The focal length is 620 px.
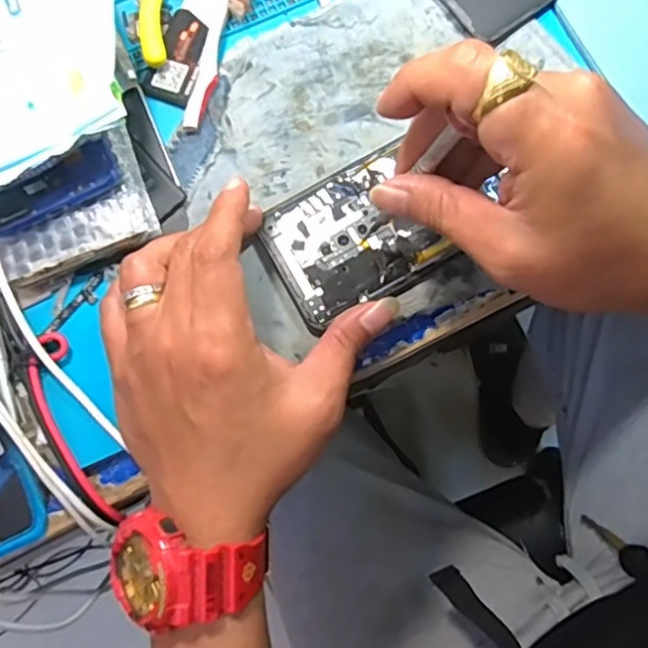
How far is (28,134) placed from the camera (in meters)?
0.296

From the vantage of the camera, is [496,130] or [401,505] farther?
[401,505]

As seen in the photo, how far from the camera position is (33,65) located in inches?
11.82

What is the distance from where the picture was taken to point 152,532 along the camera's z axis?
0.286 meters

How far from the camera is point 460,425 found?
3.725 feet

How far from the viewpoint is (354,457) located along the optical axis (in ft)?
1.877

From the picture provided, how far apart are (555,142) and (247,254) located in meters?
0.188

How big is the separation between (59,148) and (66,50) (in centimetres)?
5.1

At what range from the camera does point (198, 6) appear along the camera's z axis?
0.355 m

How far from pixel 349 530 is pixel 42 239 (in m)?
0.339

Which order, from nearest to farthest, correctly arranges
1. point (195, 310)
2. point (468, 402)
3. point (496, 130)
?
point (496, 130) < point (195, 310) < point (468, 402)

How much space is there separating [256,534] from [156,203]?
0.577 ft

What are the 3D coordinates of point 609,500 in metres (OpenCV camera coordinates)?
(0.242, 0.146, 0.541)

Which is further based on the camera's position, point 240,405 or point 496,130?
point 240,405

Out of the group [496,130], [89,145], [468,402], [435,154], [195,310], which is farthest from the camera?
[468,402]

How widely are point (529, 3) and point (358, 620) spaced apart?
45.5 centimetres

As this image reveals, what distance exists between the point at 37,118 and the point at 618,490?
511 mm

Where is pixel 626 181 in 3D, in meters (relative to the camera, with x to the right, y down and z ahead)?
(0.102, -0.048, 0.202)

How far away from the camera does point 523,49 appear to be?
0.340m

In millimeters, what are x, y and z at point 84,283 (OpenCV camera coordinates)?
(-128, -23, 341)

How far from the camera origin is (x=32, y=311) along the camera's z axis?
340mm

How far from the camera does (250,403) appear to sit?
0.926 ft

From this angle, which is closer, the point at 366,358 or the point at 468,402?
the point at 366,358
